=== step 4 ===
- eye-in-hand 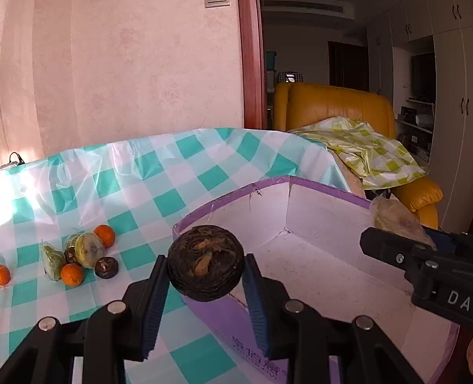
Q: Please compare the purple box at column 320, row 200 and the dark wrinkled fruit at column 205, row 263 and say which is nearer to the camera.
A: The dark wrinkled fruit
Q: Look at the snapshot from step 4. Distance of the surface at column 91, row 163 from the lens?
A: 46.5 centimeters
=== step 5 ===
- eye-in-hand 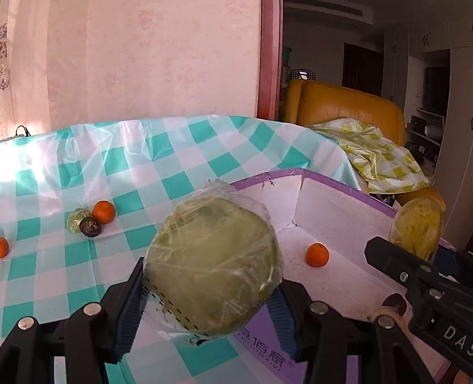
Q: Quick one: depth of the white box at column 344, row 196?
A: 36.4 centimeters
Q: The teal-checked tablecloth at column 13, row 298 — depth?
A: 20.5 centimeters
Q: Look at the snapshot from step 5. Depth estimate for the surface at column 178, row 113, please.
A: 86.1 centimeters
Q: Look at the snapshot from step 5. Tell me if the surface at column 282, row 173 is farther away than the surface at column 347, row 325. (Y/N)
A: Y
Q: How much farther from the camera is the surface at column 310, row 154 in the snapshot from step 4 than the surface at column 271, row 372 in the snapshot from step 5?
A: 23.3 centimeters
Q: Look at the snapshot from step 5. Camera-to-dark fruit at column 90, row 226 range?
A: 35.0 centimeters
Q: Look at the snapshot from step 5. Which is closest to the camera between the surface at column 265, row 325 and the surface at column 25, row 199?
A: The surface at column 265, row 325
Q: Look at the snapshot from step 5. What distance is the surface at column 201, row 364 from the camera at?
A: 20.1 centimeters
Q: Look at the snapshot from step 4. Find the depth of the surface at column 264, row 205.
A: 40.0 centimeters
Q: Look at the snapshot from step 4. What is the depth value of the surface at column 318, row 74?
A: 395.5 centimeters
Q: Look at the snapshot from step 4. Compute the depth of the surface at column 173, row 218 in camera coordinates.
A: 48.5 centimeters
